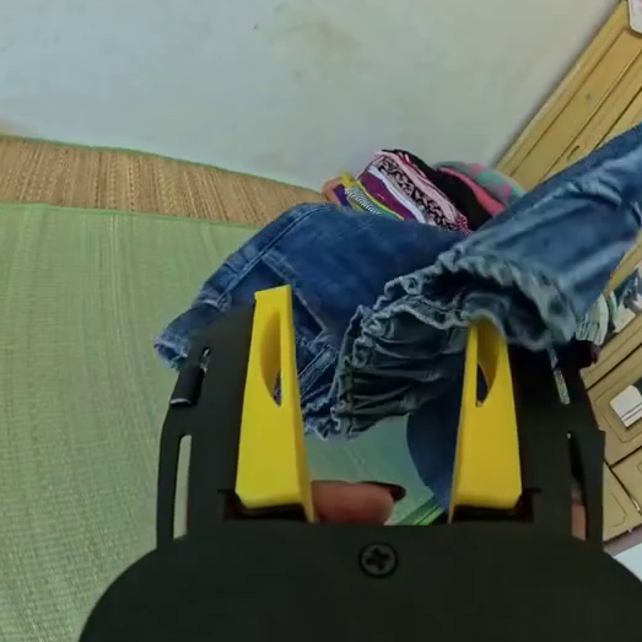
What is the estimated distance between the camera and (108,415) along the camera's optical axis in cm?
49.8

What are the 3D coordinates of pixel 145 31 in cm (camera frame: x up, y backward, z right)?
(77.1, -68.8, -52.8)

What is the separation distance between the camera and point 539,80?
1379 millimetres

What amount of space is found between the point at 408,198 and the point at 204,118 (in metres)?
0.765

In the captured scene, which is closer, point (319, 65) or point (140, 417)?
point (140, 417)

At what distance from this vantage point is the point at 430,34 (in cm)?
101.2

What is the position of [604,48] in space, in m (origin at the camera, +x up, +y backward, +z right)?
(1.544, -1.103, 1.524)

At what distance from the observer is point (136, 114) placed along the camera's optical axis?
0.878 m

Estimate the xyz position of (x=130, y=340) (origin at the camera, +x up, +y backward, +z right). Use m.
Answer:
(-0.039, -0.604, -0.358)

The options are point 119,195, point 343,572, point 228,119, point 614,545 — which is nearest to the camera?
point 343,572

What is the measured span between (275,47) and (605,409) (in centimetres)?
223.5

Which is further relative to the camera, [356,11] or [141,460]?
[356,11]

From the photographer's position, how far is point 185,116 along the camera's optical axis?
3.145 ft

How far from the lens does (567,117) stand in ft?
4.576

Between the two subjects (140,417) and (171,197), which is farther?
(171,197)

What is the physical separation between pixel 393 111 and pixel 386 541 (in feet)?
5.094

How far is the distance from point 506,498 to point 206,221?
100.2 centimetres

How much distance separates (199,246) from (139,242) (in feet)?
0.511

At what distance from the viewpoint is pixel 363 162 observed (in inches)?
56.46

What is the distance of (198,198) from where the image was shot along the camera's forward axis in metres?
0.985

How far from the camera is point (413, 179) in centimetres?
115.6

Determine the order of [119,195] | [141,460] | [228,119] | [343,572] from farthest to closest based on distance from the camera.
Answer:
1. [228,119]
2. [119,195]
3. [141,460]
4. [343,572]

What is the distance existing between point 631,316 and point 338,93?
5.713 ft
